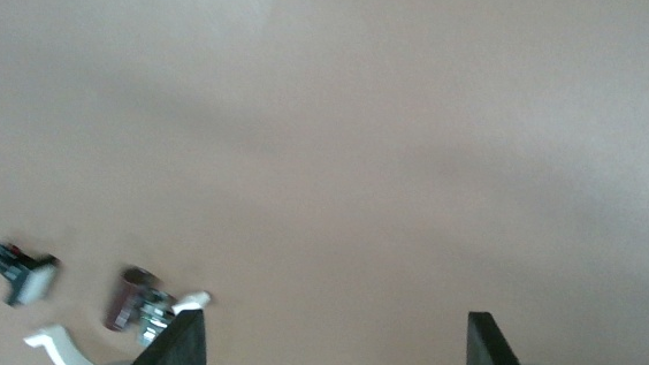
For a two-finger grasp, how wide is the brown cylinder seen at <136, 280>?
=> 3.1 centimeters.
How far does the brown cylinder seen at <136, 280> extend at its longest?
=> 6.7 centimeters.
